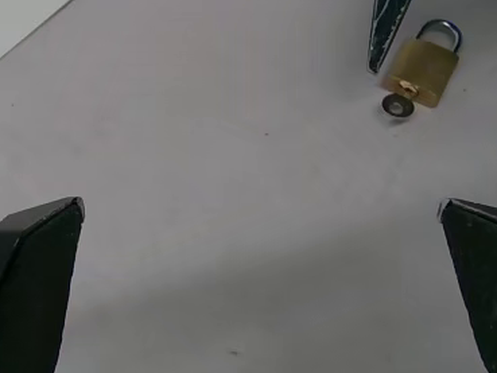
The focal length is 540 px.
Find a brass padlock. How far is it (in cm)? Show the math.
Position in the image: (423, 66)
Edges: (397, 57), (448, 82)
Span in pixels = sqrt((448 - 397)^2 + (82 - 57)^2) = 57 px
Real span ≈ 2.2 cm
Distance from the camera = focal length * real span / span in pixels = 540 * 2.2 / 57 = 20.8 cm
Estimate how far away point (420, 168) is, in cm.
19.6
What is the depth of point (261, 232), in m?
0.190
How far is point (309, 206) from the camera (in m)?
0.193
